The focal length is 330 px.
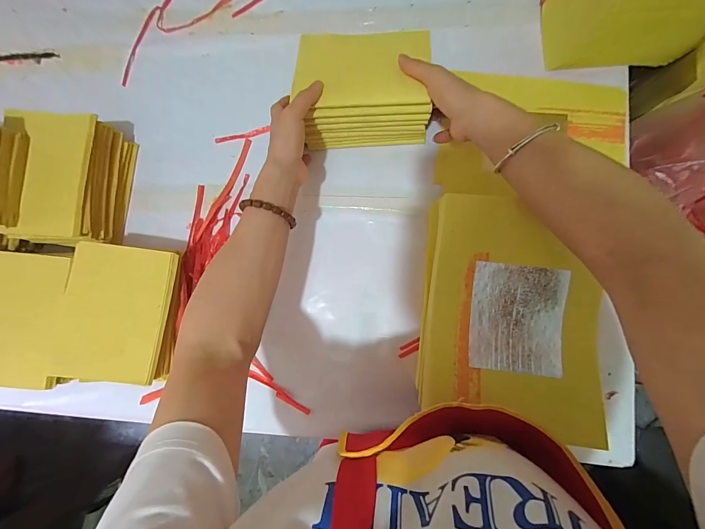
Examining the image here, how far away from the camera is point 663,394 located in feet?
0.601

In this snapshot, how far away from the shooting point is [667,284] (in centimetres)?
19.0

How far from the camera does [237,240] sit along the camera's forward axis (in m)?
0.313

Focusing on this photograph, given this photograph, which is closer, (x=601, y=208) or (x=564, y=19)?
(x=601, y=208)

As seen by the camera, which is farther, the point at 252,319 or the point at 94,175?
the point at 94,175

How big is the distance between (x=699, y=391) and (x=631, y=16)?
0.398m

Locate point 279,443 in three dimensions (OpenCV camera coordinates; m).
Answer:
(-0.108, 0.265, 0.487)

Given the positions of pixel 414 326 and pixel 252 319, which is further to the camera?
pixel 414 326

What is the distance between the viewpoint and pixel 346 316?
1.481 feet

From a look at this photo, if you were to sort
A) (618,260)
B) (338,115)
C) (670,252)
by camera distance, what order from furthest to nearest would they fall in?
(338,115), (618,260), (670,252)

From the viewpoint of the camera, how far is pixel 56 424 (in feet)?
4.995

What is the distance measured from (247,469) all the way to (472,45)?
26.73 inches

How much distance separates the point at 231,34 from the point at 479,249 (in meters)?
0.489

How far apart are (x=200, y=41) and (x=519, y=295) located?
57.0 cm

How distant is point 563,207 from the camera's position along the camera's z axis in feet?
0.812

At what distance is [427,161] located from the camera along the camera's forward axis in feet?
1.464

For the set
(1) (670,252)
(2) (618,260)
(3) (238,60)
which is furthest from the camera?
(3) (238,60)

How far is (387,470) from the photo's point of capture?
8.38 inches

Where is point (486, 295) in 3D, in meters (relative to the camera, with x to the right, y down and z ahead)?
(0.136, 0.031, 0.335)

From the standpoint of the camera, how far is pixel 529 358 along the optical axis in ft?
1.069

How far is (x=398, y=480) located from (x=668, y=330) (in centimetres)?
17.8

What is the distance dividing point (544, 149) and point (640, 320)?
5.61 inches

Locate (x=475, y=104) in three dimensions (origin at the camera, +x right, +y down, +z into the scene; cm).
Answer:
(11.4, -14.8, 30.6)
